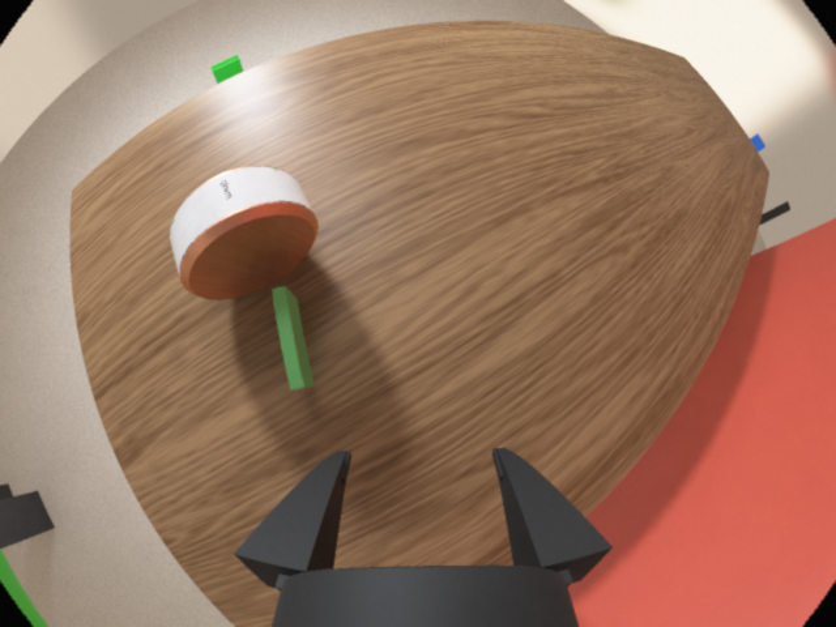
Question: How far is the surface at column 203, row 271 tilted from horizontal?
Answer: 90°

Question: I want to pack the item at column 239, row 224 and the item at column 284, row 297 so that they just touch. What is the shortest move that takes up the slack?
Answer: 1.5 centimetres

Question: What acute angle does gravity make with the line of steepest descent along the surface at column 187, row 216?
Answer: 68°

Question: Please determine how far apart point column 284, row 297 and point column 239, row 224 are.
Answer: 5.5 centimetres

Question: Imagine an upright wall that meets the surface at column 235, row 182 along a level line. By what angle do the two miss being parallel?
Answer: 73°

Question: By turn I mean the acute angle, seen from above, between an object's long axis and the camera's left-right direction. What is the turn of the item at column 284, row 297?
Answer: 75°

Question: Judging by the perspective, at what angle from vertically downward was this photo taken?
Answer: 14°

